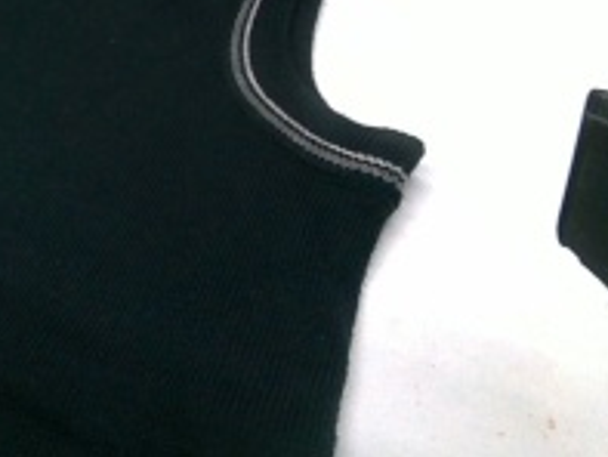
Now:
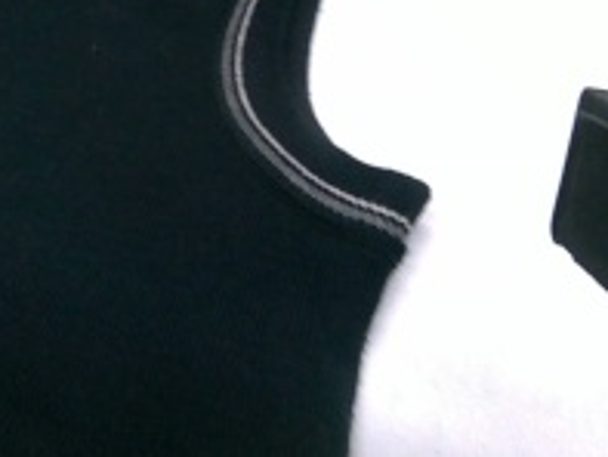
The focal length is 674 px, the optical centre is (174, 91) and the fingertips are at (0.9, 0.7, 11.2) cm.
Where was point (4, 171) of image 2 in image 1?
[32, 144]
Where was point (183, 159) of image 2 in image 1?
[194, 127]
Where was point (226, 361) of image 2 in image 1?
[233, 291]
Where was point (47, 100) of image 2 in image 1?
[70, 85]
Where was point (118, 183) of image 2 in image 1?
[135, 150]
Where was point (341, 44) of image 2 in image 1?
[345, 33]
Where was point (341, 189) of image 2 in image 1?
[340, 146]
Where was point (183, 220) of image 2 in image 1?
[194, 177]
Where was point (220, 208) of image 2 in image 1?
[228, 166]
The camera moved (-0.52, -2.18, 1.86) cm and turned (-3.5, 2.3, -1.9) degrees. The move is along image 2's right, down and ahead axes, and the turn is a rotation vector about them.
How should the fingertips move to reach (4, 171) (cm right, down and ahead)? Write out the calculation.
In image 1: (32, 144)
Lens distortion: small
With the camera's turn undone = (32, 144) rotated by (3.5, -2.3, 1.9) degrees = (3, 98)
Shift in y = 98 - 171 = -73 px
Pixels from centre = 98 - 91 = 7 px
Depth = (focal length * move down - pixels from centre * move ahead) / shift = (674 * (-2.18) - 7 * 1.86) / (-73) = (-1469.32 - 13.02) / (-73) = -1482.34 / (-73) = 20.3 cm
Right of the camera = (x - centre x) * depth / focal length = (4 - 174) * 20.3 / 674 = -5.1 cm
Down from the camera = (y - centre y) * depth / focal length = (171 - 91) * 20.3 / 674 = 2.4 cm
Offset = (right, down, depth) - fingertips = (-5.1, 2.4, 20.3) - (0.9, 0.7, 11.2) = (-6.0, 1.7, 9.1) cm
Would closing now pinch that exact spot? no
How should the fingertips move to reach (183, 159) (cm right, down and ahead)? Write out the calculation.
In image 1: (194, 127)
Lens distortion: small
With the camera's turn undone = (194, 127) rotated by (3.5, -2.3, 1.9) degrees = (166, 86)
Shift in y = 86 - 159 = -73 px
Pixels from centre = 86 - 91 = -5 px
Depth = (focal length * move down - pixels from centre * move ahead) / shift = (674 * (-2.18) - (-5) * 1.86) / (-73) = (-1469.32 - (-9.3)) / (-73) = -1460.02 / (-73) = 20.0 cm
Right of the camera = (x - centre x) * depth / focal length = (183 - 174) * 20.0 / 674 = 0.3 cm
Down from the camera = (y - centre y) * depth / focal length = (159 - 91) * 20.0 / 674 = 2.0 cm
Offset = (right, down, depth) - fingertips = (0.3, 2.0, 20.0) - (0.9, 0.7, 11.2) = (-0.6, 1.3, 8.8) cm
Would closing now pinch that exact spot? no
